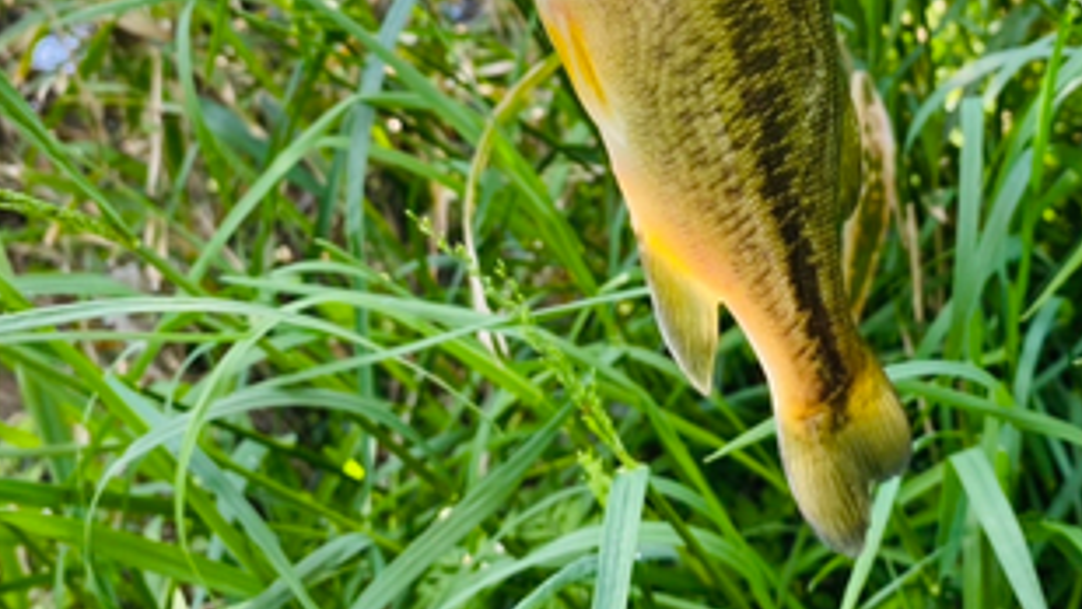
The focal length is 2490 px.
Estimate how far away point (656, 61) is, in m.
0.53
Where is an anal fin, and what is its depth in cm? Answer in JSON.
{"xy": [684, 316], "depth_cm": 55.7}
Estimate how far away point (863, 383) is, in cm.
58.4
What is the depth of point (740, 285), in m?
0.56
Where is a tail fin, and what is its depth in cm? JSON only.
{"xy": [845, 456], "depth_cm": 58.0}
